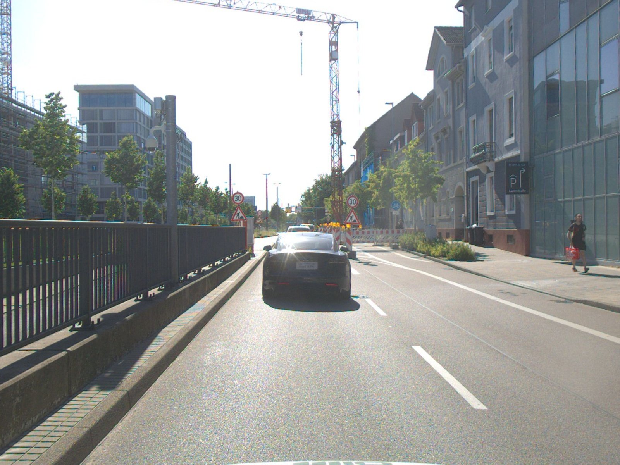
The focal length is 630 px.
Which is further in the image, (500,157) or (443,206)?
(443,206)

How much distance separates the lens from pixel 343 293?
13.1 m

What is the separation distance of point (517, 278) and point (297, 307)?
34.0 ft

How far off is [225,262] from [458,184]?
95.3 feet

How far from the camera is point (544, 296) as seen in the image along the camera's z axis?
15.6m

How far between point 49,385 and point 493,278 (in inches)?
721

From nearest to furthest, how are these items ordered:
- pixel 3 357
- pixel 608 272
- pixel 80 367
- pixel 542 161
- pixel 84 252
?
pixel 3 357, pixel 80 367, pixel 84 252, pixel 608 272, pixel 542 161

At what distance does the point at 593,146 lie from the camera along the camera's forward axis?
2401 cm

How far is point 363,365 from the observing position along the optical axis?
7160 millimetres

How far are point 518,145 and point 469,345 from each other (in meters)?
25.0

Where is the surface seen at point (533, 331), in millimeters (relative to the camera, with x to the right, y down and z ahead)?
(3574, 1503, 10003)

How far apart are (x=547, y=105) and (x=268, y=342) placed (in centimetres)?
2392

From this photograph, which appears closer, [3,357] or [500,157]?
[3,357]

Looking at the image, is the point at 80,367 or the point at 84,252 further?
the point at 84,252

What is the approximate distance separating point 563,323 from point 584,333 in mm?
1057

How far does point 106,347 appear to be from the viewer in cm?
588

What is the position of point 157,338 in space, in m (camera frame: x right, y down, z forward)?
(-1.92, 1.27, 7.84)

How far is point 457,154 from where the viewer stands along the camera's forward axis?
4400 cm

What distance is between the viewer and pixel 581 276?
65.0 ft

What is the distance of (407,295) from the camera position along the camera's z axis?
15106 millimetres

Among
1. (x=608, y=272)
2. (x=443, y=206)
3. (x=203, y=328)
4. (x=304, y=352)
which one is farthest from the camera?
(x=443, y=206)

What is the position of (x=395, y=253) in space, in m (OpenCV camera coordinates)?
(4.78, 1.10, 35.00)

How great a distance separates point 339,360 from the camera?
7.44 metres
